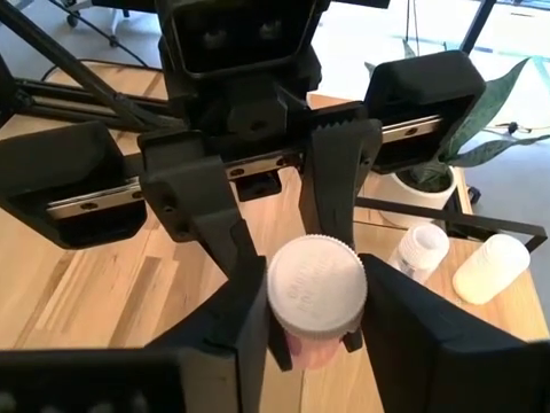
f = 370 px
**Question:** Which way would a fan aimed from the white cap at (316,281) at the white bottle at (497,262) push the air, right or left as seen by the camera?
**Answer:** right

**Question:** If the white bottle at (497,262) were knocked directly away from the white cap at (316,281), would it slide toward the right or left edge of the picture?
**Answer:** right

